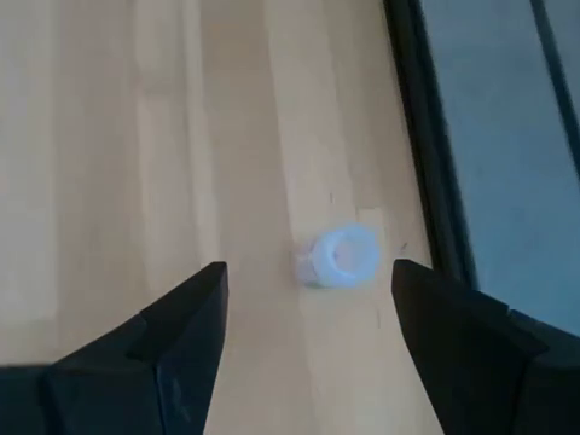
Sideways adjustment for the white-topped medicine bottle at x=342, y=256 in mm? Answer: Right by 21 mm
what's the forward distance to the white-topped medicine bottle at x=342, y=256 from the fingertips along the gripper's axis
[mm] Answer: 83 mm
